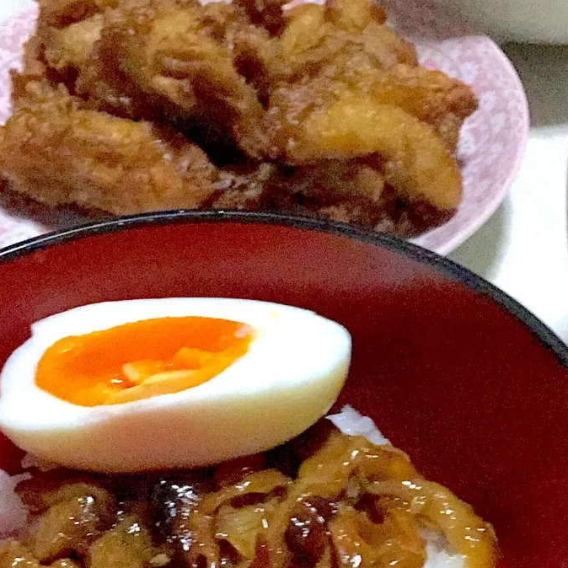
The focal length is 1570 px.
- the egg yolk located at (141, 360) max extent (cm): 3.5
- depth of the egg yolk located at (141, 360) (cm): 24.8
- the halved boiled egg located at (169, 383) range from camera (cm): 24.3
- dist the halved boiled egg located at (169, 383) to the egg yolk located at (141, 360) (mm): 8
